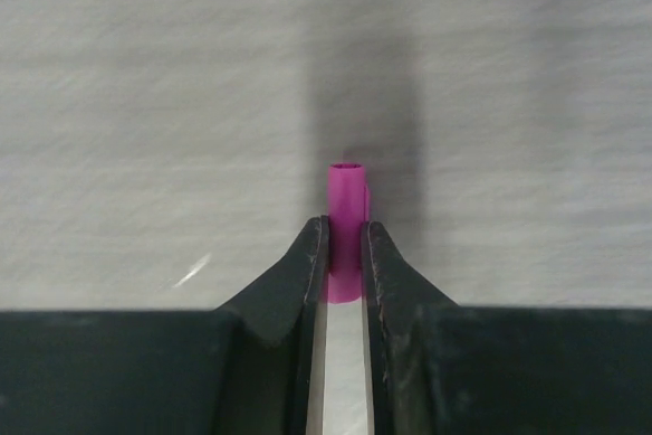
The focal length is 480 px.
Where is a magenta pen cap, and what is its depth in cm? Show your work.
Location: (345, 200)
Opposite edges: (348, 162), (348, 301)
Size in the image = 301 - 162 = 139 px
Physical size ≈ 4.1 cm
Depth = focal length × physical size / size in the image = 480 × 4.1 / 139 = 14.2 cm
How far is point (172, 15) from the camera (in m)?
0.14
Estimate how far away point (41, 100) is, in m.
0.16
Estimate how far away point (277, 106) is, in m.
0.15
